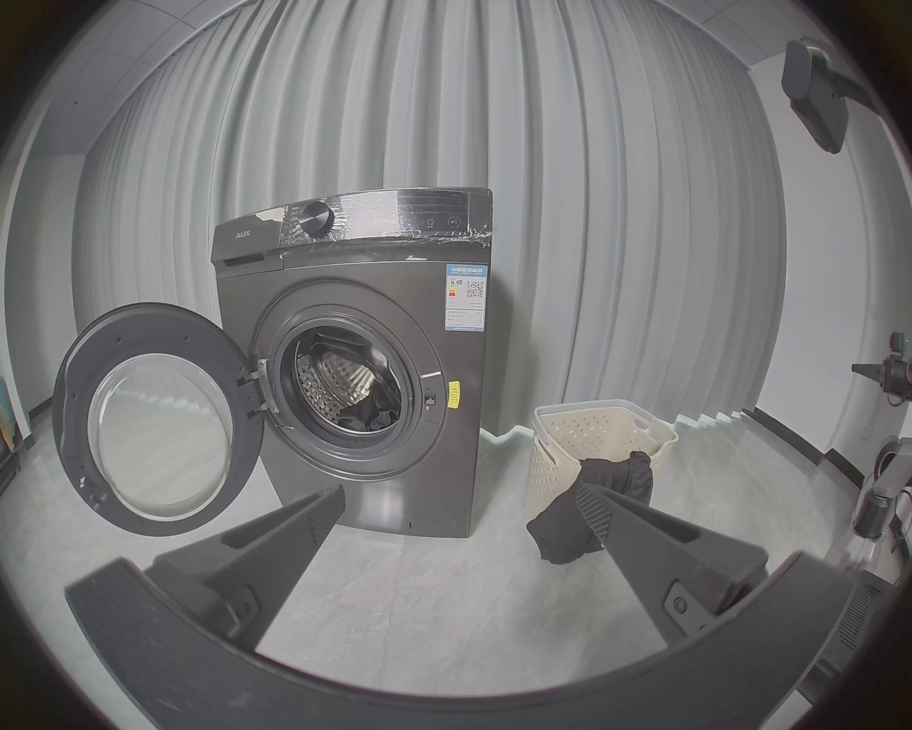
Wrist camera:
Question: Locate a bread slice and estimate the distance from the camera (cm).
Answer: No bread slice visible.

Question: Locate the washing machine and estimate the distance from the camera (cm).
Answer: (428, 476), 53.5 centimetres

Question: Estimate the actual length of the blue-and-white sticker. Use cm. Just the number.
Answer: 11.0

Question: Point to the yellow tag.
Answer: (452, 394)

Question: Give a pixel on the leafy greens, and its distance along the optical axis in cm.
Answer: Not in the image.

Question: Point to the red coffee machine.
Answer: Not found.

